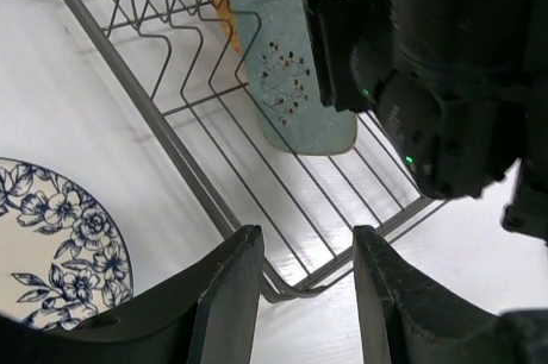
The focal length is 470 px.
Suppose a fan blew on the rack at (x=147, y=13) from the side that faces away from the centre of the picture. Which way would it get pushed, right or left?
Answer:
right
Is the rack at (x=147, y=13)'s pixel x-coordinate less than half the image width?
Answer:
yes
